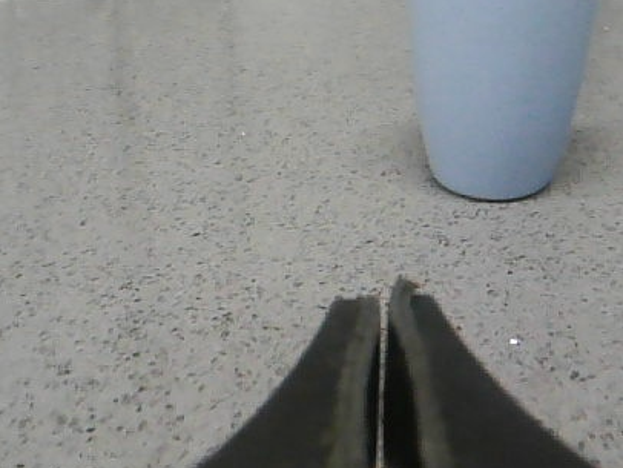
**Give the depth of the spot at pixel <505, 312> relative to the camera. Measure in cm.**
24.6 centimetres.

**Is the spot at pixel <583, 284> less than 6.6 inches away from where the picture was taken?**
No.

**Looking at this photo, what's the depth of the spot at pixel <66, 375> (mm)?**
235 millimetres.

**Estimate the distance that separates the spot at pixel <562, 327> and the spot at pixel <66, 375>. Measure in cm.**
15.1 centimetres.

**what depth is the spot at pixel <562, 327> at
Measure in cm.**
23.8 centimetres.

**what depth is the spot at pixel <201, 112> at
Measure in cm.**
41.3 centimetres.

